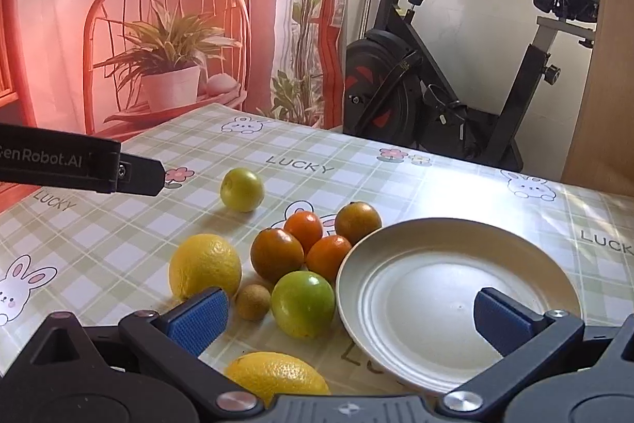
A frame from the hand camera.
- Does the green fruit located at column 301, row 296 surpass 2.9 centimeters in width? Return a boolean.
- True
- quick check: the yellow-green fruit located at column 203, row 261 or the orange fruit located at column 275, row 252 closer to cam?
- The yellow-green fruit is nearer the lens.
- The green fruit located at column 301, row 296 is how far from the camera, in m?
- Close to 0.250 meters.
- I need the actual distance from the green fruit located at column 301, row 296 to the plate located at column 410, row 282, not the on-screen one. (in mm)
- It comes to 101 millimeters.
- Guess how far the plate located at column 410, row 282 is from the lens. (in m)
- About 0.308 meters from the camera.
